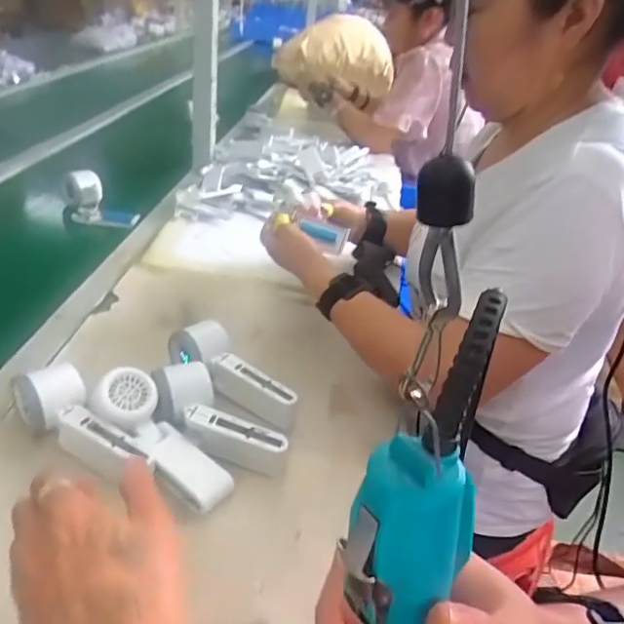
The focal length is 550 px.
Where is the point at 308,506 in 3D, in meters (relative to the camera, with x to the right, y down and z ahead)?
(-0.003, 0.175, 0.493)

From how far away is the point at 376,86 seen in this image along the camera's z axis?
2.161 metres

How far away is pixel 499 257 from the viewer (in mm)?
520

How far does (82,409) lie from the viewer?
1.640ft

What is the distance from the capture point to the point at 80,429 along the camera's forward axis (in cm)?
48.2

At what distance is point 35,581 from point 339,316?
40.5cm

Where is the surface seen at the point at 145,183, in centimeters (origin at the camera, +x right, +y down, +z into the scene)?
(-47.3, -36.4, 155.9)

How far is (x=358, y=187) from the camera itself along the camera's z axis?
3.872 ft

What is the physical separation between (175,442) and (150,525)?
18.1 centimetres

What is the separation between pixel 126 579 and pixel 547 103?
549mm

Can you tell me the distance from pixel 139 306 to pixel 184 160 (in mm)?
930

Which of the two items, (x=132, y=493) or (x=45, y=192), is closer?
(x=132, y=493)

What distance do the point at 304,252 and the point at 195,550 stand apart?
36.9cm

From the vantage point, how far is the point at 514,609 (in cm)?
23.7

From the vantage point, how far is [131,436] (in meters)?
0.493

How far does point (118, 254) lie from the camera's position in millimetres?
825

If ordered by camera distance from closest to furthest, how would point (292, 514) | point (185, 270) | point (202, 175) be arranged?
point (292, 514)
point (185, 270)
point (202, 175)

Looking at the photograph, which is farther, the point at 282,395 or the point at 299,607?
the point at 282,395

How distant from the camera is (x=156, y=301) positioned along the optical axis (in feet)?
2.420

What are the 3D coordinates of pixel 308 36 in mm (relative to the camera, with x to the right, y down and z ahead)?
(-13, -1049, 2089)

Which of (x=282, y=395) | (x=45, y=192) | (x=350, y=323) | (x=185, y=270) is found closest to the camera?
(x=282, y=395)

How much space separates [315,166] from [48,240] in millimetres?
1110

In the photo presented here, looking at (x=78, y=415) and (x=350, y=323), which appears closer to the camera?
(x=78, y=415)
